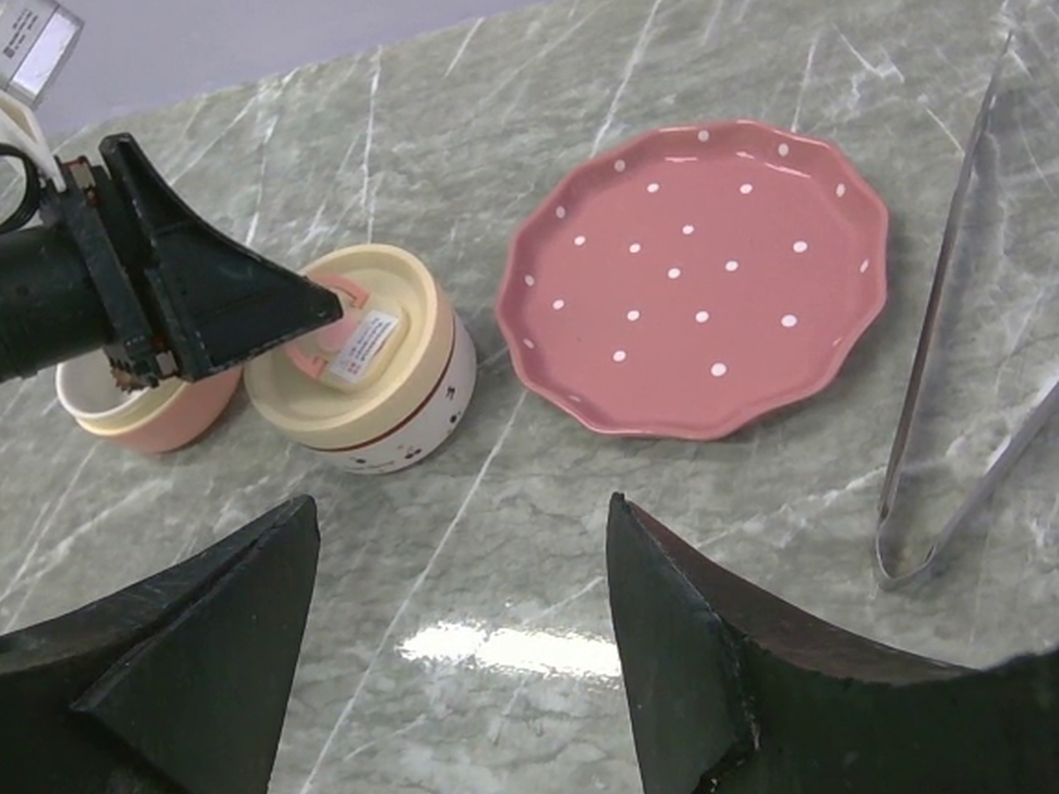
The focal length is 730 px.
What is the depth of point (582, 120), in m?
0.47
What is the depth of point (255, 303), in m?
0.33
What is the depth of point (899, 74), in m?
0.40
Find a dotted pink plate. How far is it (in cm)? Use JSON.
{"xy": [697, 280], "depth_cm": 37.9}
